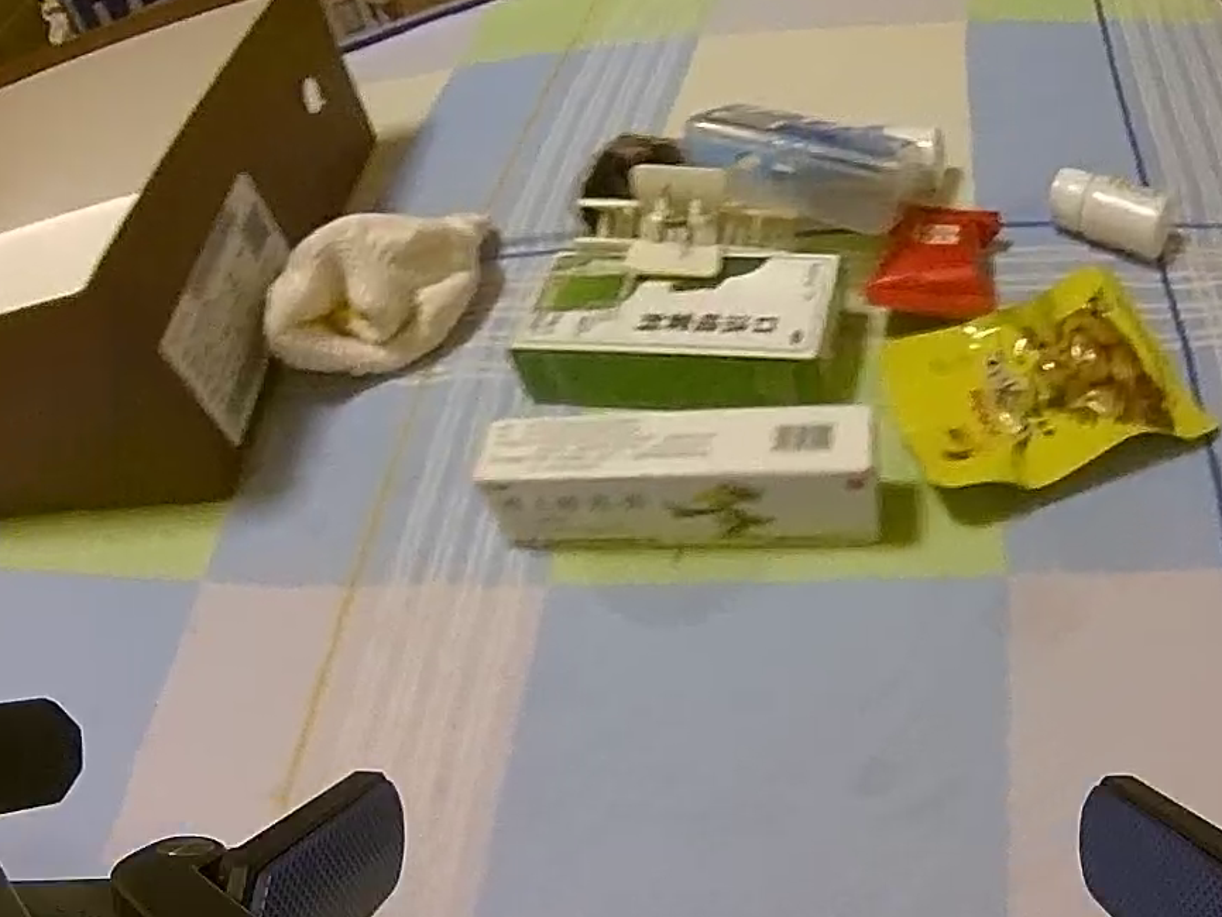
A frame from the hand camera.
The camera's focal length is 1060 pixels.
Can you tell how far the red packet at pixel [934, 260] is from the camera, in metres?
About 0.38 metres.
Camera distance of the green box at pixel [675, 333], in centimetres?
Looks like 37 centimetres.
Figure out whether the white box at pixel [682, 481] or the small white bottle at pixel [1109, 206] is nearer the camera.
The white box.
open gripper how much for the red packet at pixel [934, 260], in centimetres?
Roughly 4 centimetres.
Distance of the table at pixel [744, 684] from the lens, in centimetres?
Around 32 centimetres.
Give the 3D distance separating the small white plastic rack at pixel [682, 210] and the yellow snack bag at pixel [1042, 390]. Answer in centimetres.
roughly 15 centimetres
